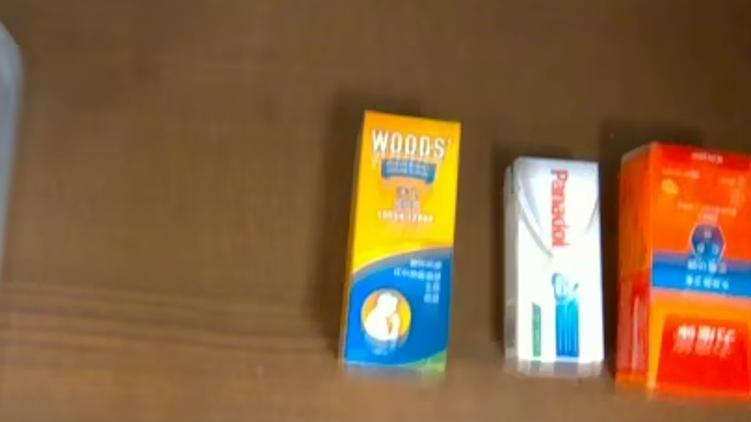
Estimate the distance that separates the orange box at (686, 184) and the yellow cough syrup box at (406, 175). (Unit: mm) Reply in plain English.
The distance of the orange box at (686, 184) from the yellow cough syrup box at (406, 175) is about 170 millimetres.
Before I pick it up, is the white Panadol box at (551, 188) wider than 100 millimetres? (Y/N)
N.
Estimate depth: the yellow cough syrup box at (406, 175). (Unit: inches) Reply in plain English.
Along the camera's viewing axis, the yellow cough syrup box at (406, 175) is 13.4 inches out.
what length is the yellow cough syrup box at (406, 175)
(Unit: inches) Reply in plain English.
The estimate for the length of the yellow cough syrup box at (406, 175) is 5.5 inches.
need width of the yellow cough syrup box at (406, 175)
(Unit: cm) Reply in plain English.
To grasp the yellow cough syrup box at (406, 175), the gripper must open about 5.8 centimetres.
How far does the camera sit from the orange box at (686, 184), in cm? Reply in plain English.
The orange box at (686, 184) has a depth from the camera of 35.7 centimetres.
